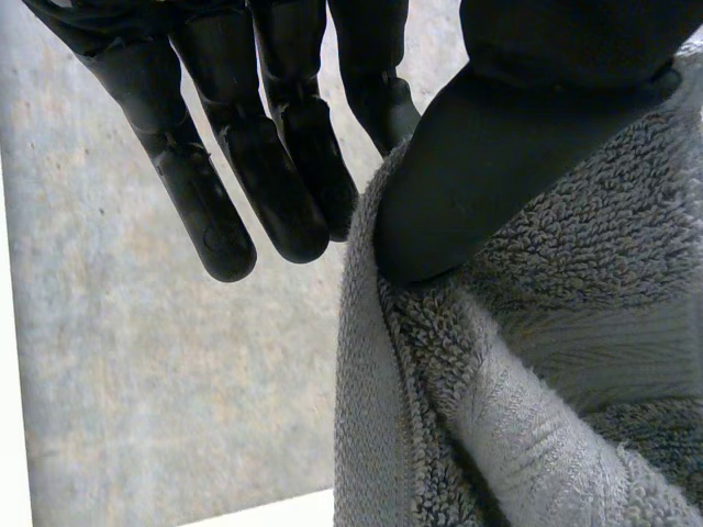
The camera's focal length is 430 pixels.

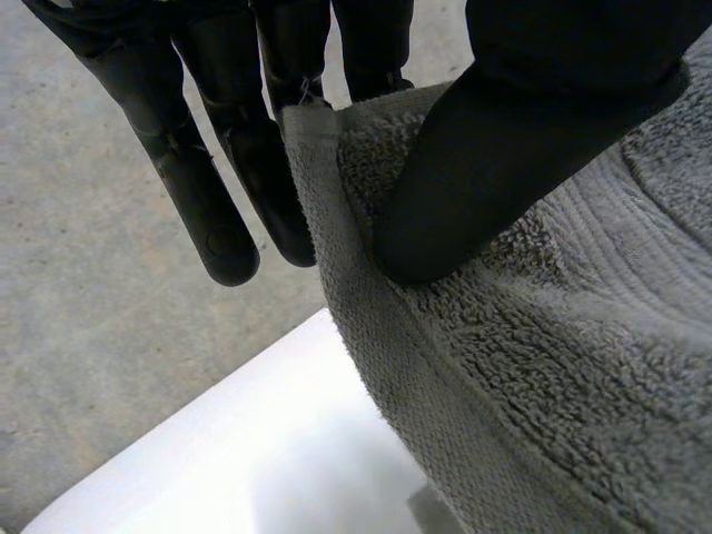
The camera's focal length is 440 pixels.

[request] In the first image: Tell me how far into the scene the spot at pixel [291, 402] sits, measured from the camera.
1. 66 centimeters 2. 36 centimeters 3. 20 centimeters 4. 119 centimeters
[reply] 1.
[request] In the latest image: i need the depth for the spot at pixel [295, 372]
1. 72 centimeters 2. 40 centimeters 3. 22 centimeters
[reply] 2.
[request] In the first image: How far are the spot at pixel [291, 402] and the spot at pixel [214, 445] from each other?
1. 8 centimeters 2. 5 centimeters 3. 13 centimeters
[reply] 3.
